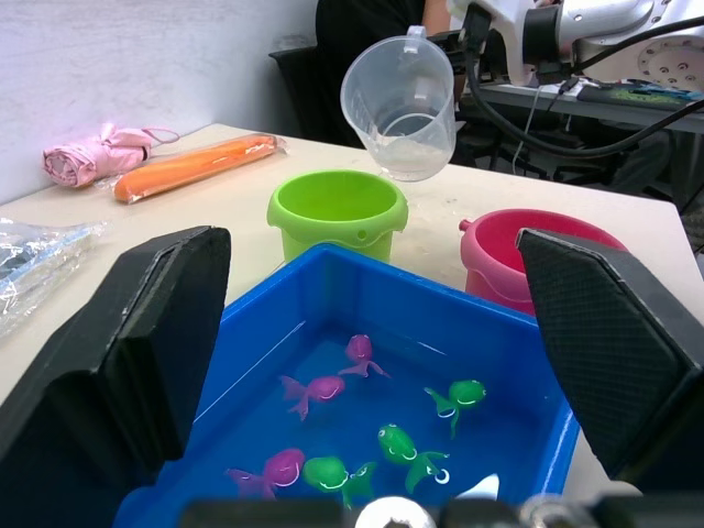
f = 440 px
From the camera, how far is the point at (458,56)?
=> 0.348 meters.
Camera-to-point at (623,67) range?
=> 0.324 meters.
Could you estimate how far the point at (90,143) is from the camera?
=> 0.613 meters.
